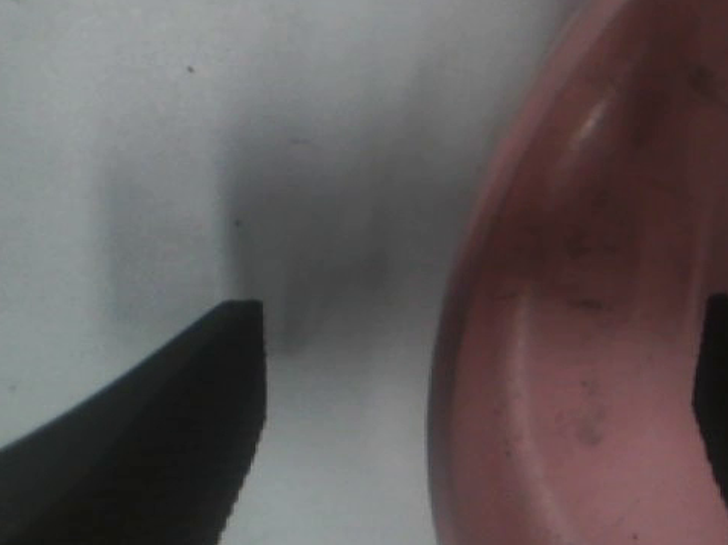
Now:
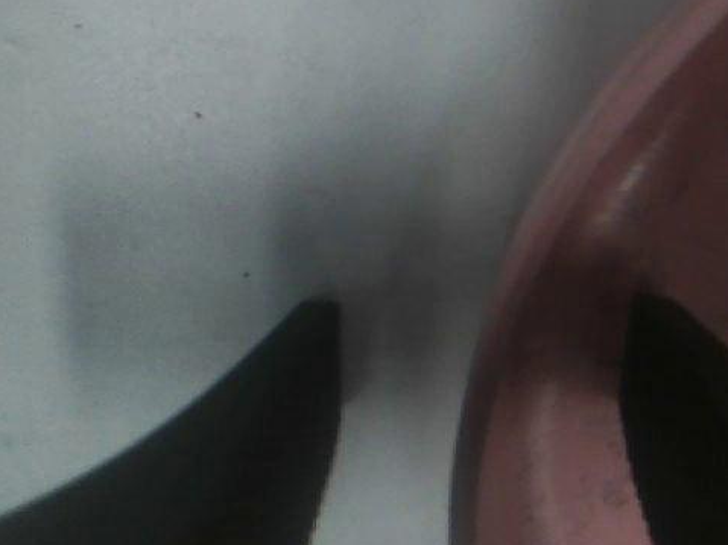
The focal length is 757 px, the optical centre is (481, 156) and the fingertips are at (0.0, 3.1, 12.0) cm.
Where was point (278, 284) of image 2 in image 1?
[267, 233]
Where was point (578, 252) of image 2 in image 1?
[539, 200]
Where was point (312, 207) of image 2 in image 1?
[298, 157]
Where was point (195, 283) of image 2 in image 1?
[197, 234]
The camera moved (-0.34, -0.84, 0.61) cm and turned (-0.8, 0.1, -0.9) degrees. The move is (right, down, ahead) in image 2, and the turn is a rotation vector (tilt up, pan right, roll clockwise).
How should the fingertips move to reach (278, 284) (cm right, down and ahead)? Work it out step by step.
Match in image 1: (267, 233)
Lens distortion: small
Corrected for the turn = (267, 233) rotated by (0.8, -0.1, 0.9) degrees = (265, 219)
Shift in y = 219 - 284 = -65 px
Pixels from centre = 219 - 156 = 63 px
Depth = (focal length * move down - pixels from centre * move ahead) / shift = (757 * (-0.84) - 63 * 0.61) / (-65) = (-635.88 - 38.43) / (-65) = -674.31 / (-65) = 10.4 cm
Right of the camera = (x - centre x) * depth / focal length = (278 - 481) * 10.4 / 757 = -2.8 cm
Down from the camera = (y - centre y) * depth / focal length = (284 - 156) * 10.4 / 757 = 1.8 cm
From the fingertips = (right, down, depth) - fingertips = (-2.8, 1.8, 10.4) - (0.0, 3.1, 12.0) = (-2.8, -1.3, -1.6) cm
Between the fingers? no
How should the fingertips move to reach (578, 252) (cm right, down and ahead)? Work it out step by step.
Match in image 1: (539, 200)
Lens distortion: small
Corrected for the turn = (539, 200) rotated by (0.8, -0.1, 0.9) degrees = (537, 190)
Shift in y = 190 - 252 = -62 px
Pixels from centre = 190 - 156 = 34 px
Depth = (focal length * move down - pixels from centre * move ahead) / shift = (757 * (-0.84) - 34 * 0.61) / (-62) = (-635.88 - 20.74) / (-62) = -656.62 / (-62) = 10.6 cm
Right of the camera = (x - centre x) * depth / focal length = (578 - 481) * 10.6 / 757 = 1.4 cm
Down from the camera = (y - centre y) * depth / focal length = (252 - 156) * 10.6 / 757 = 1.3 cm
From the fingertips = (right, down, depth) - fingertips = (1.4, 1.3, 10.6) - (0.0, 3.1, 12.0) = (1.4, -1.8, -1.4) cm
Between the fingers? no
